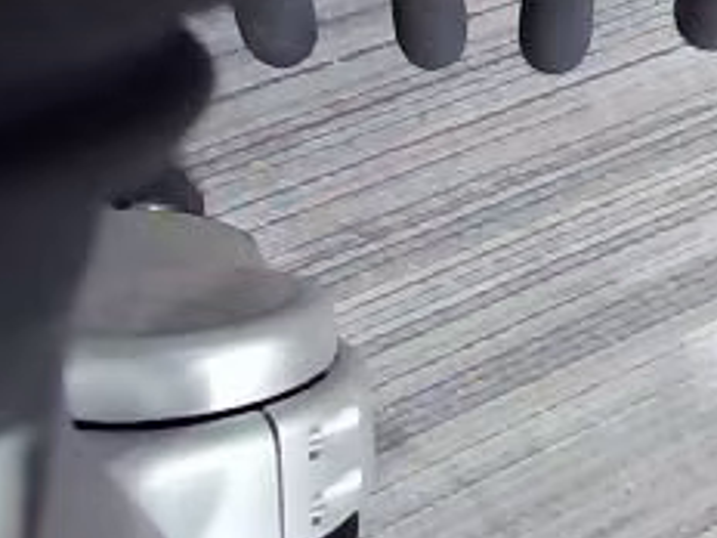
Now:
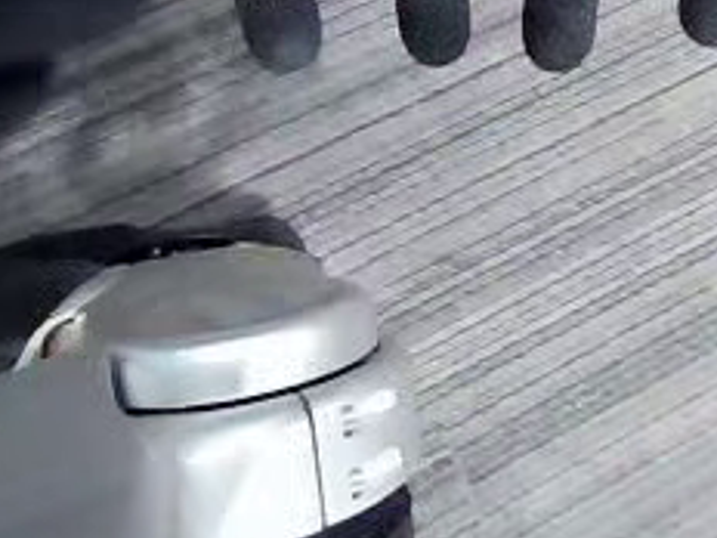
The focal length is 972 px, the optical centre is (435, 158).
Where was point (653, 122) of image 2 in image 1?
[579, 109]
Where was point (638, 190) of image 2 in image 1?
[559, 176]
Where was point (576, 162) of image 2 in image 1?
[500, 142]
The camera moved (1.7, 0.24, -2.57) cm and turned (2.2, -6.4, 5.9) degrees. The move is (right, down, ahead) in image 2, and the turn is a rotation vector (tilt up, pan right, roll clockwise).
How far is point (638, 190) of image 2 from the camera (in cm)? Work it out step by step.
Same point in image 1: (559, 176)
Lens distortion: small
Without the rotation = (559, 176) rotated by (-2.2, 6.4, -5.9) degrees = (675, 195)
Parallax in x = 675 - 638 = 37 px
Pixels from centre = 675 - 435 = 240 px
Depth = (focal length * move right - pixels from centre * move ahead) / parallax = (972 * 1.7 - 240 * (-2.57)) / 37 = (1652.4 - (-616.8)) / 37 = 2269.2 / 37 = 61.3 cm
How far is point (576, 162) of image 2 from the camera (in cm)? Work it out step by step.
Same point in image 1: (500, 142)
Lens distortion: small
Without the rotation = (500, 142) rotated by (-2.2, 6.4, -5.9) degrees = (610, 167)
Parallax in x = 610 - 576 = 34 px
Pixels from centre = 610 - 435 = 175 px
Depth = (focal length * move right - pixels from centre * move ahead) / parallax = (972 * 1.7 - 175 * (-2.57)) / 34 = (1652.4 - (-449.75)) / 34 = 2102.15 / 34 = 61.8 cm
